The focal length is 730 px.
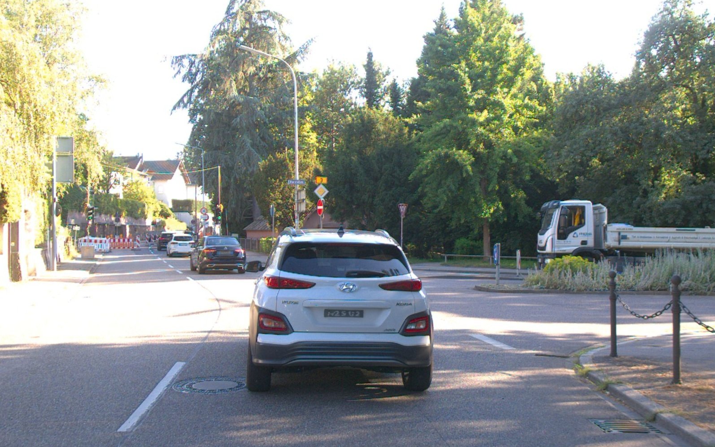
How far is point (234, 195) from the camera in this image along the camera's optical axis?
66.0 meters

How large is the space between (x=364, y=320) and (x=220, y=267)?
21691mm

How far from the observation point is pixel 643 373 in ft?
25.8

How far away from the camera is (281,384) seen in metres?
6.21

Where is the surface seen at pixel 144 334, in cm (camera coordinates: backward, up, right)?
(-1074, -158, -316)

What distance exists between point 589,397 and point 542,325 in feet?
21.3

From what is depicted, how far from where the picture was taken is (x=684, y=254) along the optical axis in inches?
859

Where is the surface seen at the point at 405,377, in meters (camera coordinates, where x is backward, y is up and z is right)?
(-7.06, -1.43, 0.47)

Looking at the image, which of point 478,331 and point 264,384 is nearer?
point 264,384

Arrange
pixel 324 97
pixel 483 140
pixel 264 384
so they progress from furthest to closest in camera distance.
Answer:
1. pixel 324 97
2. pixel 483 140
3. pixel 264 384

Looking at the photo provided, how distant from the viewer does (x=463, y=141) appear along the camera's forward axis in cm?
4127

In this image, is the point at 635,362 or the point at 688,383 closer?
the point at 688,383

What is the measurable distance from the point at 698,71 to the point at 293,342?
32770 mm

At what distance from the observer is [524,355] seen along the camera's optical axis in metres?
9.65

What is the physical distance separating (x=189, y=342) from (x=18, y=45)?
9.28m

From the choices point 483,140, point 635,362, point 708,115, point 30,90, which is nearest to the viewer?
point 635,362

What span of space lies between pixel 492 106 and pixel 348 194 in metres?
9.43

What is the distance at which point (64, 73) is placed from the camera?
3519 centimetres

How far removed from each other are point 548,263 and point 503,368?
48.5 ft

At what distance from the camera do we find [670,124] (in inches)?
1322

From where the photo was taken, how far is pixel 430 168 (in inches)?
1635

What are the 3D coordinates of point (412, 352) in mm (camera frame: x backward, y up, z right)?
(-6303, -1070, 476)

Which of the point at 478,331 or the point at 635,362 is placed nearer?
the point at 635,362
